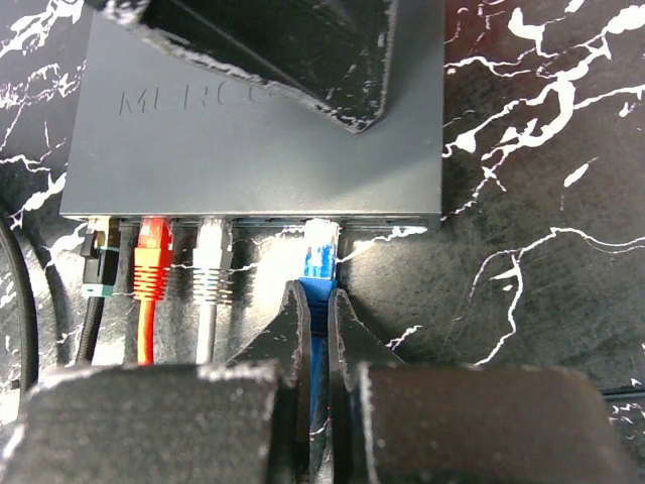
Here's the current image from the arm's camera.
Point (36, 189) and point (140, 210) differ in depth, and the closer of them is point (140, 210).
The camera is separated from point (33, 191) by 21.0 cm.
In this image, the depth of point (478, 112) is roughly 15.0 cm.
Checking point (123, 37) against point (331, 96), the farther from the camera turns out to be point (123, 37).
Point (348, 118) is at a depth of 12.4 cm.
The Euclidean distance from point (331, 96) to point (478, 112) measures 6.7 cm.
